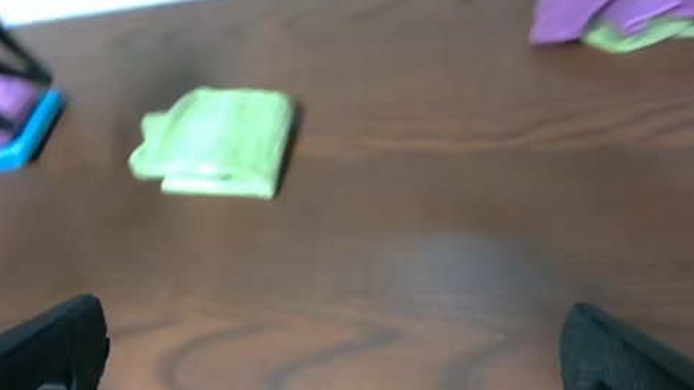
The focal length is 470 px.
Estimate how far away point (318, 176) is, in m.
0.48
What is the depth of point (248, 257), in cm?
44.5
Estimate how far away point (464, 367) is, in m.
0.34
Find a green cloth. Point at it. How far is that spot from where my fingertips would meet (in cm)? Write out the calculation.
Where the fingertips would meet: at (328, 336), depth ≈ 9.5 cm
Green cloth: at (212, 148), depth ≈ 48.2 cm
Forward = object depth - fingertip depth = 48.2 - 9.5 = 38.7 cm
Right of the fingertips ≈ -11.9 cm
Down from the fingertips ≈ -5.0 cm
Total distance = √(forward² + right² + down²) = √(38.7² + (-11.9)² + (-5.0)²) = 40.8 cm
